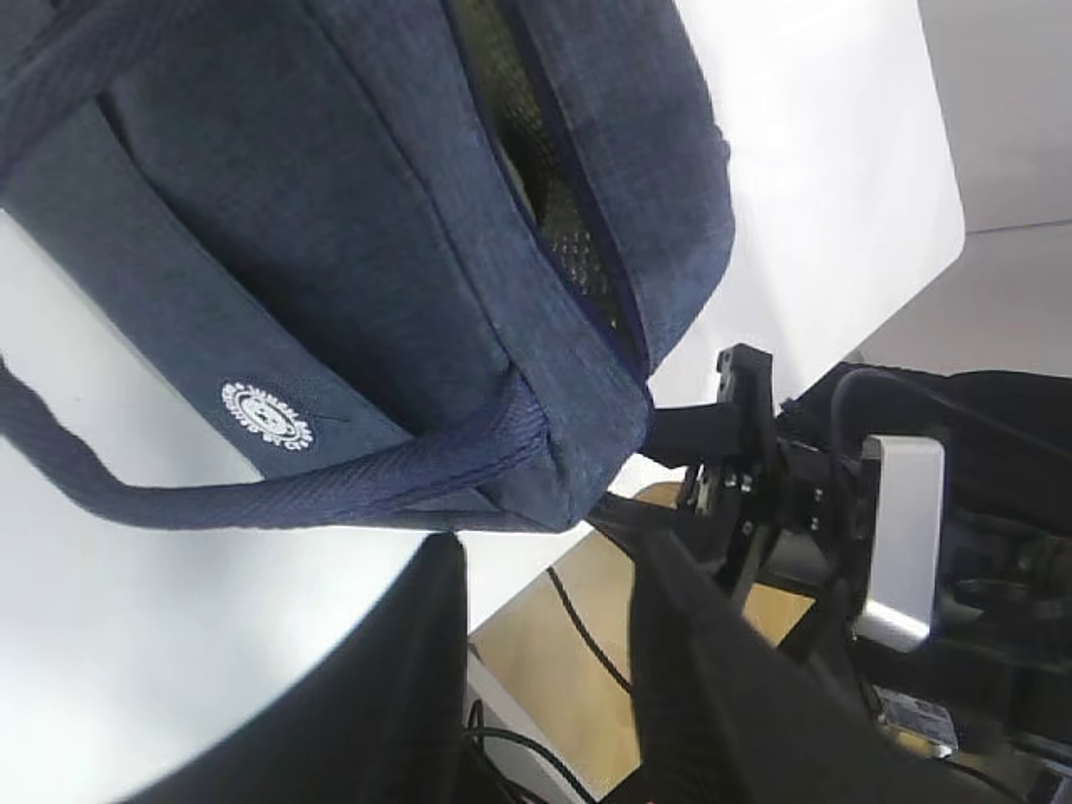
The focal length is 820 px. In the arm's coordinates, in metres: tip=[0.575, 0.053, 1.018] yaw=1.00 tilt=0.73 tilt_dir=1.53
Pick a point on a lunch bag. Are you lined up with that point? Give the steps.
Lunch bag: at (411, 238)
Where the gripper would land if lowered vertically: (145, 452)
Offset right in the picture ~ 0.005 m
Offset up in the picture ~ 0.061 m
Picture right, in the arm's axes = (cos(yaw), sin(yaw)) = (cos(1.00), sin(1.00)) = (0.540, 0.841)
Picture up, in the arm's axes = (-sin(yaw), cos(yaw)) = (-0.841, 0.540)
Move = offset right * picture right + offset up * picture up = 0.005 * (0.540, 0.841) + 0.061 * (-0.841, 0.540) = (-0.049, 0.037) m
Goal = tip + move = (0.575, 0.053) + (-0.049, 0.037) = (0.526, 0.090) m
Length of the move = sqrt((-0.049)**2 + 0.037**2) = 0.061 m
Lined up (within 0.02 m)? 0.061 >= 0.02, so no
